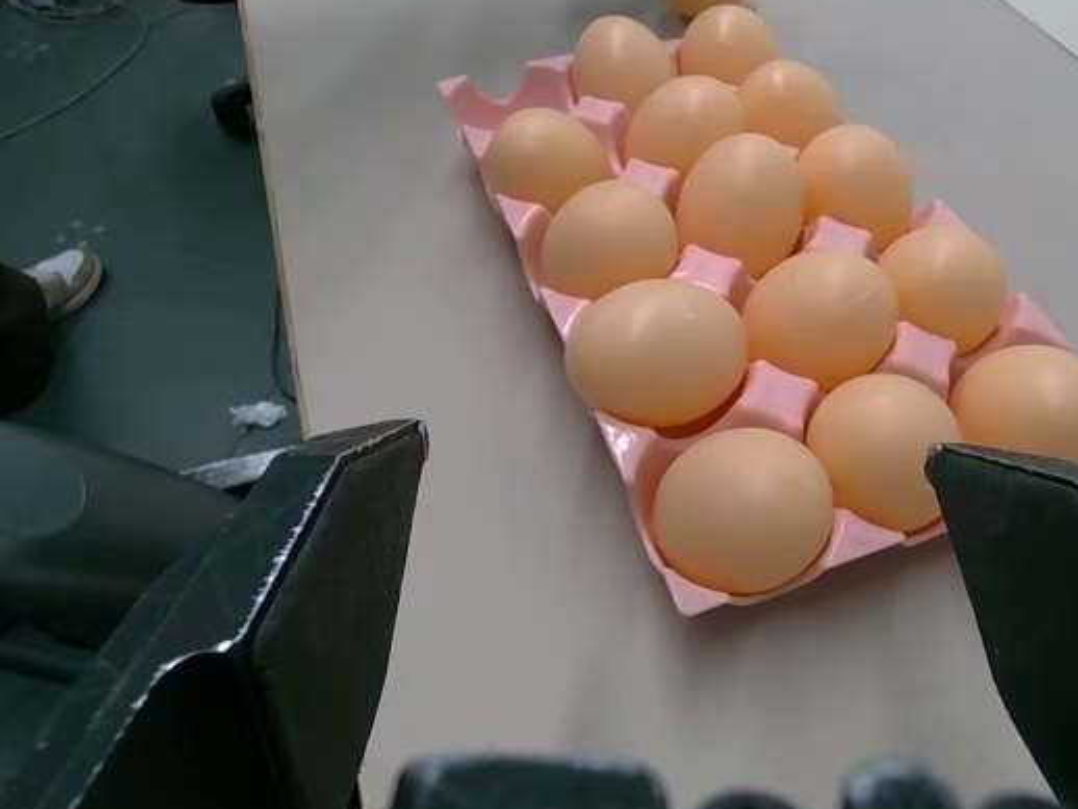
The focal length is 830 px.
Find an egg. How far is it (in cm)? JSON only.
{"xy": [741, 510], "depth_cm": 18.9}
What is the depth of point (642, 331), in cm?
21.4
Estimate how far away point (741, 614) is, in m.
0.213
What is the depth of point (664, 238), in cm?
24.7
